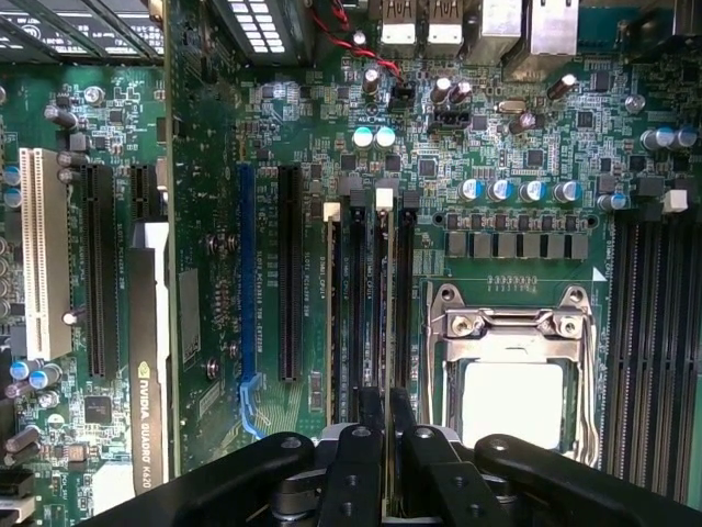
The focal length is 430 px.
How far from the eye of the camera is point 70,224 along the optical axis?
0.185 meters

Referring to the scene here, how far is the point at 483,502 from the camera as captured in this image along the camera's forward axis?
0.076 meters

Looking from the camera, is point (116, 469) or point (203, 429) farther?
point (116, 469)

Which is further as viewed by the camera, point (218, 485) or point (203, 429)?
point (203, 429)

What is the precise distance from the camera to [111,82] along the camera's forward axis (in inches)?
7.14

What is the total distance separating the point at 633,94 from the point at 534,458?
0.163 m

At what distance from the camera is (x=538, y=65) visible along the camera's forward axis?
0.163 metres

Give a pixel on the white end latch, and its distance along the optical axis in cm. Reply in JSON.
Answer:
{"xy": [384, 197], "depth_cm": 16.6}

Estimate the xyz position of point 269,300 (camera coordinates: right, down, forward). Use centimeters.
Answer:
(-3.5, 1.4, 18.8)

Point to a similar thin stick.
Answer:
(331, 306)

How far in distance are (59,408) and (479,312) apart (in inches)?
7.53

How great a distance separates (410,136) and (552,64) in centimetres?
5.9

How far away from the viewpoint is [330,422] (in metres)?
0.176

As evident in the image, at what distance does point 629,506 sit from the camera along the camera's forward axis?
0.077m

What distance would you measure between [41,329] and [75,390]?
0.033 meters

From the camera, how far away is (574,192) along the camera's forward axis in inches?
6.93

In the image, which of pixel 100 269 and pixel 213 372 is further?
pixel 100 269

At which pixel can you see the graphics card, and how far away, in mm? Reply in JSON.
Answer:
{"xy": [149, 363], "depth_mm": 119}

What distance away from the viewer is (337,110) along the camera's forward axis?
0.182 meters

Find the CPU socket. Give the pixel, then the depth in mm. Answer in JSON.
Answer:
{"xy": [511, 363], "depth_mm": 183}

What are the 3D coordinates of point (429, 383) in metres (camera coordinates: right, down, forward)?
(0.034, 0.050, 0.188)
